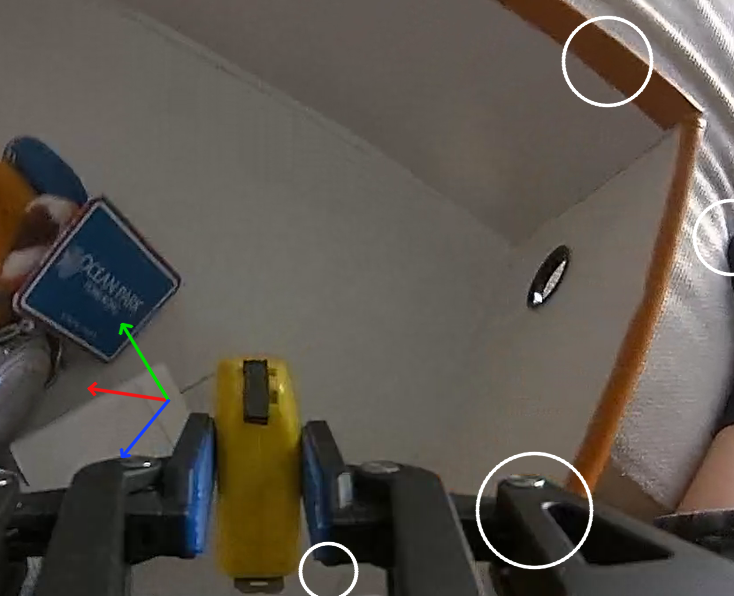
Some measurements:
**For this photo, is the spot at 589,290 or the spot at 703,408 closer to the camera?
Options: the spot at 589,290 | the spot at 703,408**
the spot at 589,290

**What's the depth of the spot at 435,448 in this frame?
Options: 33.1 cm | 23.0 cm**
23.0 cm

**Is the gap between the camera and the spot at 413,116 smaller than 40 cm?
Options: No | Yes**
Yes

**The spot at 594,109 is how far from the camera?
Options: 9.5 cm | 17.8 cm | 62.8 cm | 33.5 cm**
17.8 cm

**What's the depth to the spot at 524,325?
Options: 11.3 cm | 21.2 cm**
21.2 cm

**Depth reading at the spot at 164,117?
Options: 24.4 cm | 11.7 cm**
24.4 cm

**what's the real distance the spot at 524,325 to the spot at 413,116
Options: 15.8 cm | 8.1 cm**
8.1 cm

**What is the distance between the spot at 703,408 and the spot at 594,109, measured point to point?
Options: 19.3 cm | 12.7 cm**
19.3 cm

